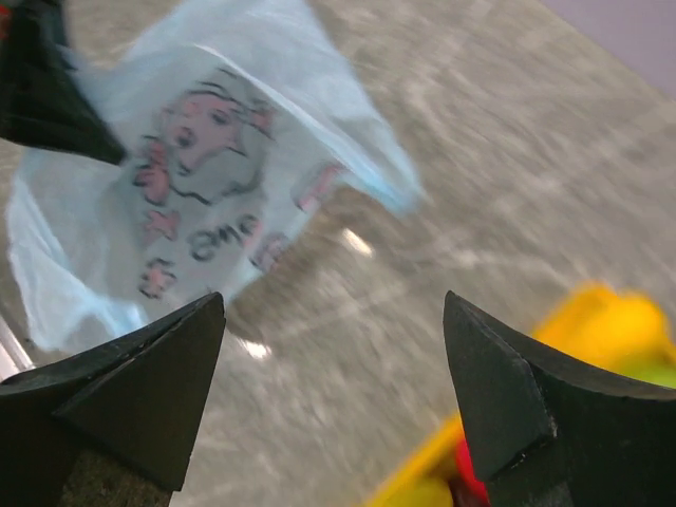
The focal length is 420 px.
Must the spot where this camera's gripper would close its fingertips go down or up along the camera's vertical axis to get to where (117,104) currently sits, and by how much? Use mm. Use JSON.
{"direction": "up", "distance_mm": 133}

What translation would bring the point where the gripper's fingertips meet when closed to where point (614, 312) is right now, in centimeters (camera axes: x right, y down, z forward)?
(21.1, 2.8, 16.7)

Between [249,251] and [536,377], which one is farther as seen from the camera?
[249,251]

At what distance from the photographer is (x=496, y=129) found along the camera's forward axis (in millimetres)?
453

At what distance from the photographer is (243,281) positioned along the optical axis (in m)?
0.44

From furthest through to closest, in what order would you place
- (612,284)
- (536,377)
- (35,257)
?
1. (612,284)
2. (35,257)
3. (536,377)

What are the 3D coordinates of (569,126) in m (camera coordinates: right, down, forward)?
(0.240, -0.135, 0.443)

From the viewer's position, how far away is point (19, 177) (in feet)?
0.99

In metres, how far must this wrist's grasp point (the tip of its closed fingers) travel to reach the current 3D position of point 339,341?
0.30

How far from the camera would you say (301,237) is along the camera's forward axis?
0.46 meters

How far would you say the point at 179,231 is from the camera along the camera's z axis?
0.43 meters

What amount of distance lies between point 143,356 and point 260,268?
0.35 metres

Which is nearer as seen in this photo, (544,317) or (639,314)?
(639,314)

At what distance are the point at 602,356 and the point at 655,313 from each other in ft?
0.17

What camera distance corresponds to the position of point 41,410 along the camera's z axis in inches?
2.42

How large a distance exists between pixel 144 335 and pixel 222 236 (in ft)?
1.14

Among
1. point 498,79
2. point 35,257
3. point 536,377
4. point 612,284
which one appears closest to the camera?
point 536,377

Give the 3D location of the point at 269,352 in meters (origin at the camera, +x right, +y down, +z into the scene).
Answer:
(-0.082, 0.109, 0.448)

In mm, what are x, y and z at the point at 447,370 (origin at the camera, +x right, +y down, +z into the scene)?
(103, 121, 421)

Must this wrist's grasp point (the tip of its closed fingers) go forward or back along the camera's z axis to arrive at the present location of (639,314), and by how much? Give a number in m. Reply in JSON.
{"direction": "forward", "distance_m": 0.158}

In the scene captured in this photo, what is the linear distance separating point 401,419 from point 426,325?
98 millimetres

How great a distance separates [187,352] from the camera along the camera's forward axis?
0.12m

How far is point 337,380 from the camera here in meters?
0.43

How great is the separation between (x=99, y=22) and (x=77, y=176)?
344 millimetres

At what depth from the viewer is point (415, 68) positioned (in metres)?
0.48

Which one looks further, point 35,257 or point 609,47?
point 609,47

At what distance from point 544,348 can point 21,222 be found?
13.58 inches
